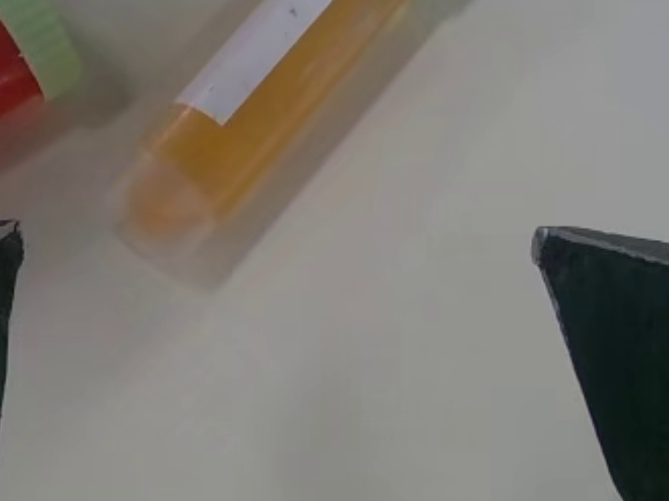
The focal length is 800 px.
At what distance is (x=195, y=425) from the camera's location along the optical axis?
0.622 feet

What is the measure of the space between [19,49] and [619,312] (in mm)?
147

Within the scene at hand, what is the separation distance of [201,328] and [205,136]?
0.047 m

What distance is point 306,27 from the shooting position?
0.653 ft

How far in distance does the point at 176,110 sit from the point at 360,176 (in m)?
0.054

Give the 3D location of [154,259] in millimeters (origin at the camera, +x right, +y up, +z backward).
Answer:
(-45, -2, -198)

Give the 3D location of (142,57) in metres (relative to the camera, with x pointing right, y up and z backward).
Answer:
(-0.052, 0.053, -0.210)

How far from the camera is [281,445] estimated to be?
19.2 centimetres

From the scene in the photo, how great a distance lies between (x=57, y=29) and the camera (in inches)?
7.22

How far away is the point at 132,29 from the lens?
0.694 ft

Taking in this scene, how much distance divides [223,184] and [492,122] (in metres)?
0.083

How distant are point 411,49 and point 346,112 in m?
0.029

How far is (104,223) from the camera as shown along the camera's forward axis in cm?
19.7

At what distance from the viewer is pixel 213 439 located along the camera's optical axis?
0.622 feet

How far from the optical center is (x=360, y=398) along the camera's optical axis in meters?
0.200

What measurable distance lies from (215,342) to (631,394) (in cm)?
12.4

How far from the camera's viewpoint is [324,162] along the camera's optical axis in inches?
8.49

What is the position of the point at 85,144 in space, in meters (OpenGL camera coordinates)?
(-0.064, 0.027, -0.200)
